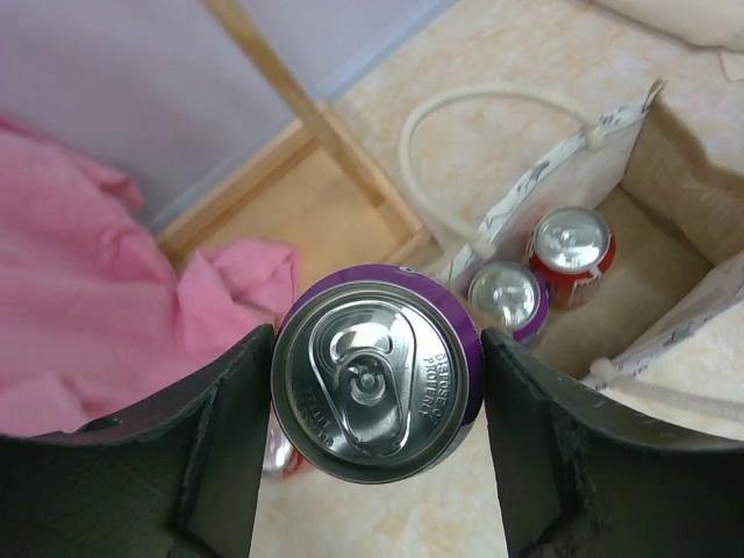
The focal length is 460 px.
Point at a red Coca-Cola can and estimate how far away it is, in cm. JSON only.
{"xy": [572, 247], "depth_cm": 34.0}
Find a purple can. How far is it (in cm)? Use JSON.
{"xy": [378, 365], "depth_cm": 12.0}
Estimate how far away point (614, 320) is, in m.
0.420
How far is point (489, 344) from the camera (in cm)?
12.9
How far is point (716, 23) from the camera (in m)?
0.437
